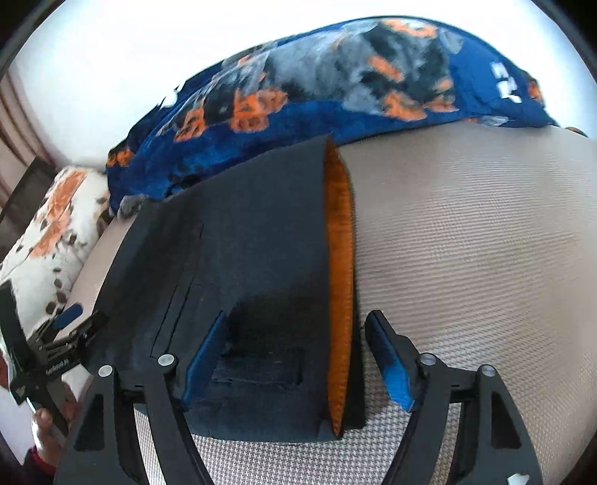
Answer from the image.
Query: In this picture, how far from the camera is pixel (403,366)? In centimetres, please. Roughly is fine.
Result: roughly 7 cm
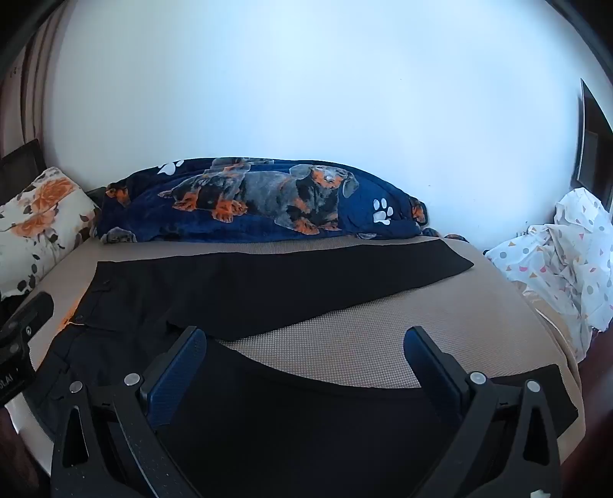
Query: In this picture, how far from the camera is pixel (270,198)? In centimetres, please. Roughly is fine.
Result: roughly 47 cm
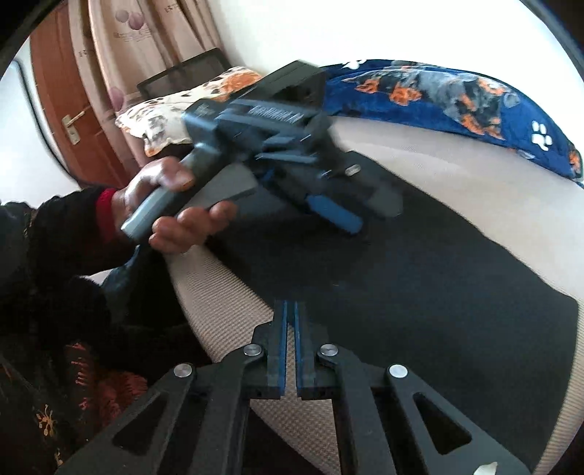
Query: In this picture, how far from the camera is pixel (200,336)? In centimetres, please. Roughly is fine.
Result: roughly 17 cm
